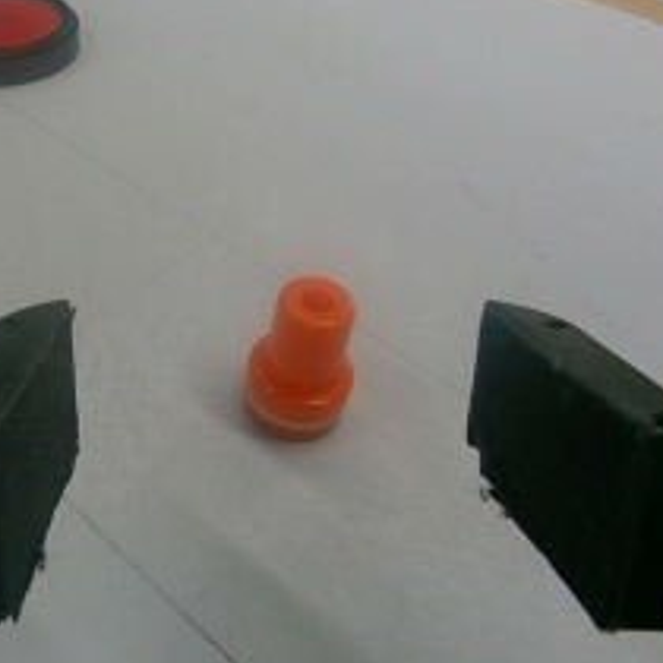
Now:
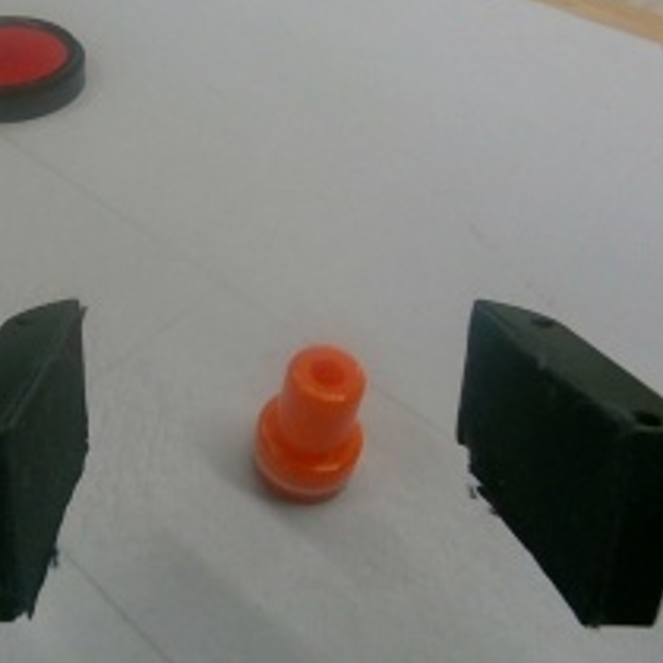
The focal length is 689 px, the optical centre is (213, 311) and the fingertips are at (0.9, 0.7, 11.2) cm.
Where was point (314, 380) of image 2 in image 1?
[305, 308]
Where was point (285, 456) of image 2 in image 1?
[276, 391]
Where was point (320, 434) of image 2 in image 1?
[311, 363]
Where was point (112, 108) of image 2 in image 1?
[105, 74]
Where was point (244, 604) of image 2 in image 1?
[235, 535]
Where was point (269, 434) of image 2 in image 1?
[261, 370]
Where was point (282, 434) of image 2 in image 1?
[273, 368]
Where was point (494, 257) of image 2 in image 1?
[487, 215]
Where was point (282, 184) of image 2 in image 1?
[276, 145]
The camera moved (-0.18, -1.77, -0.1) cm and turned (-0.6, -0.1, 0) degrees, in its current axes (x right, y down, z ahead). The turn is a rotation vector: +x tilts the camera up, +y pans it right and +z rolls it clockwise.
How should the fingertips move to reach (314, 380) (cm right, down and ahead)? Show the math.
In image 1: (305, 308)
Lens distortion: small
Without the rotation = (305, 308) rotated by (0.6, 0.1, 0) degrees = (306, 301)
Disparity in y = 301 - 380 = -79 px
Pixels from centre = 301 - 311 = -10 px
Depth = (focal length * move down - pixels from centre * move ahead) / disparity = (689 * (-1.77) - (-10) * (-0.1)) / (-79) = (-1219.53 - 1) / (-79) = -1220.53 / (-79) = 15.4 cm
Right of the camera = (x - centre x) * depth / focal length = (314 - 213) * 15.4 / 689 = 2.3 cm
Down from the camera = (y - centre y) * depth / focal length = (380 - 311) * 15.4 / 689 = 1.5 cm
From the fingertips = (right, down, depth) - fingertips = (2.3, 1.5, 15.4) - (0.9, 0.7, 11.2) = (1.4, 0.8, 4.2) cm
Would closing now pinch that exact spot? no
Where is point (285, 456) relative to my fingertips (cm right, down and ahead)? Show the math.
In image 1: (276, 391)
Lens distortion: small
Without the rotation = (276, 391) rotated by (0.6, 0.1, 0) degrees = (277, 384)
Disparity in y = 384 - 456 = -72 px
Pixels from centre = 384 - 311 = 73 px
Depth = (focal length * move down - pixels from centre * move ahead) / disparity = (689 * (-1.77) - 73 * (-0.1)) / (-72) = (-1219.53 - (-7.3)) / (-72) = -1212.23 / (-72) = 16.8 cm
Right of the camera = (x - centre x) * depth / focal length = (285 - 213) * 16.8 / 689 = 1.8 cm
Down from the camera = (y - centre y) * depth / focal length = (456 - 311) * 16.8 / 689 = 3.5 cm
From the fingertips = (right, down, depth) - fingertips = (1.8, 3.5, 16.8) - (0.9, 0.7, 11.2) = (0.9, 2.8, 5.6) cm
Would closing now pinch that exact spot? no
